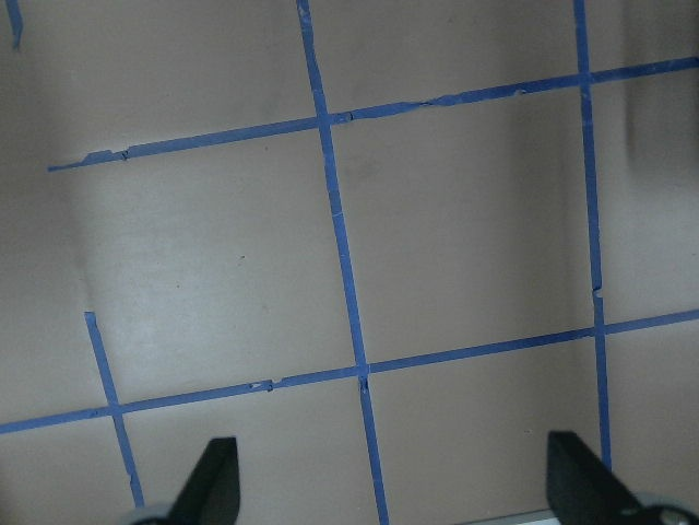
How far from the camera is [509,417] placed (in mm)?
518

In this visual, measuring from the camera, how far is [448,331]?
49.8 centimetres

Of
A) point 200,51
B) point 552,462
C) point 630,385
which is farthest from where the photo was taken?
point 630,385

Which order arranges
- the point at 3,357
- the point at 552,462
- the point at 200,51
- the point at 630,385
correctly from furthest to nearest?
the point at 630,385
the point at 3,357
the point at 200,51
the point at 552,462

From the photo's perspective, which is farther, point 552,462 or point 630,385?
point 630,385

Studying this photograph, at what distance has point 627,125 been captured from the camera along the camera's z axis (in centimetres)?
46.6

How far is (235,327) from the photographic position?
1.601ft

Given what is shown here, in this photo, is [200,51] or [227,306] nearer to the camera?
[200,51]

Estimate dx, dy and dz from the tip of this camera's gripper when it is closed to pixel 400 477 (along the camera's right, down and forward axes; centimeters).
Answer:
(3.5, 16.8, 36.7)

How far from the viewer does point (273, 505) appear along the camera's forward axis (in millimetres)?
527

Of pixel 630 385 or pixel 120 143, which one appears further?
pixel 630 385

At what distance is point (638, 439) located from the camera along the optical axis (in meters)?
0.530

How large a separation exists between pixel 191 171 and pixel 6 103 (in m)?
0.169

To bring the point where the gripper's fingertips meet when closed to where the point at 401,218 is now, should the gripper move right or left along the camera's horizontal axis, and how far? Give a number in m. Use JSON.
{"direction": "right", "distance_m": 0.032}

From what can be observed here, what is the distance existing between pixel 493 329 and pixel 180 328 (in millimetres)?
304

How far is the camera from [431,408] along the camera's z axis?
51.3cm

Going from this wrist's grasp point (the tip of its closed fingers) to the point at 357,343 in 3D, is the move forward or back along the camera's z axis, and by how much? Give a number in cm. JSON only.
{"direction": "forward", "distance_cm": 33.7}

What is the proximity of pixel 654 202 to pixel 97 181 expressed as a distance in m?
0.520

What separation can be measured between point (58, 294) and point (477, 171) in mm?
410

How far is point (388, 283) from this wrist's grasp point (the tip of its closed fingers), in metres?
0.329

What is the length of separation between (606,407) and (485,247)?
21.6cm

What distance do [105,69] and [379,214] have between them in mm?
273

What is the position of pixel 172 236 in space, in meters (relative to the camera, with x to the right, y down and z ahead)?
(-0.171, -0.021, 0.469)

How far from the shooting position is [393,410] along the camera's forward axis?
1.678 ft

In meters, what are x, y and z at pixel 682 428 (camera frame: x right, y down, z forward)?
(0.344, 0.178, 0.529)

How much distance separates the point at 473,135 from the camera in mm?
462

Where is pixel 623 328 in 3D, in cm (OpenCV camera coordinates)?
(26.7, 7.0, 50.5)
